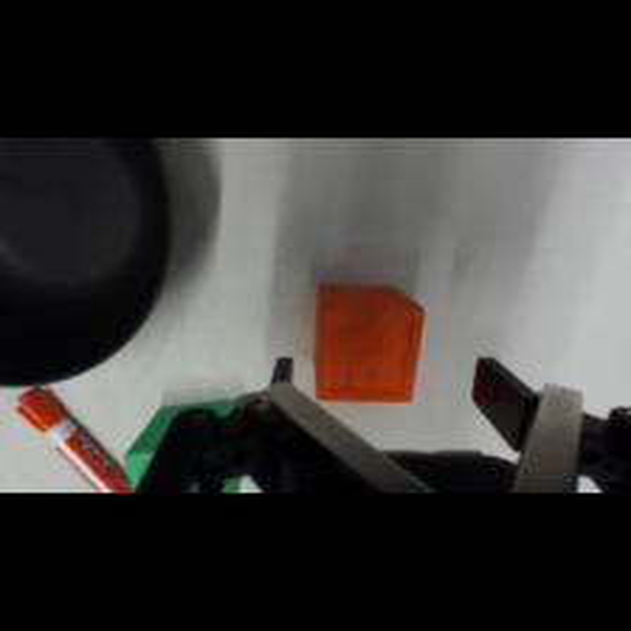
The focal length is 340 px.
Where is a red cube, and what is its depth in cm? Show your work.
Location: (370, 342)
Opposite edges: (317, 341), (418, 347)
Size in pixels = sqrt((418 - 317)^2 + (347 - 341)^2) = 101 px
Real size: about 5.3 cm
Depth = focal length * real size / size in pixels = 340 * 5.3 / 101 = 17.8 cm
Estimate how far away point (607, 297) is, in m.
0.23
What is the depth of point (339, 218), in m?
0.21
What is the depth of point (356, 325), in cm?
17.2
